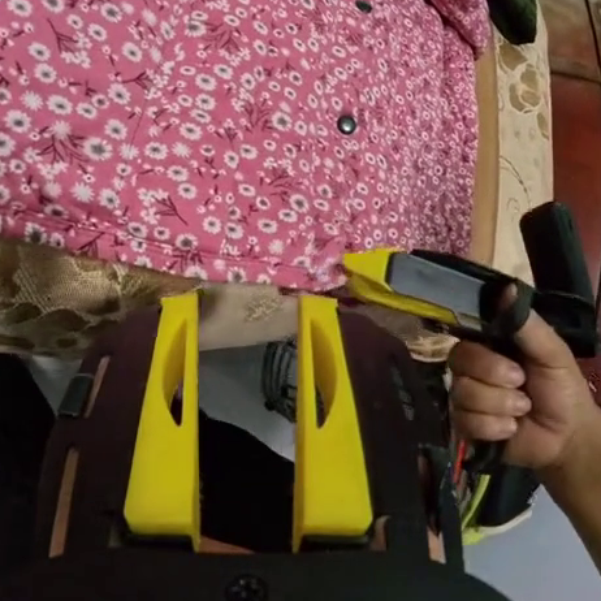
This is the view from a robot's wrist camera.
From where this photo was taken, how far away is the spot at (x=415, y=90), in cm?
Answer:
Around 54.4 cm.
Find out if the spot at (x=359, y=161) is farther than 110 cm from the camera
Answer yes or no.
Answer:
No.
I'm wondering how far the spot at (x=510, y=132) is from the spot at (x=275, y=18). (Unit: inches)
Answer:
Around 41.6 in.
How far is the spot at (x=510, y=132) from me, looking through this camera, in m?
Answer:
Around 1.046 m.
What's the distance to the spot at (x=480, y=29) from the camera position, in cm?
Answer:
Around 61.2 cm.
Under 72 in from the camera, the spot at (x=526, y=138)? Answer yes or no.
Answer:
Yes.
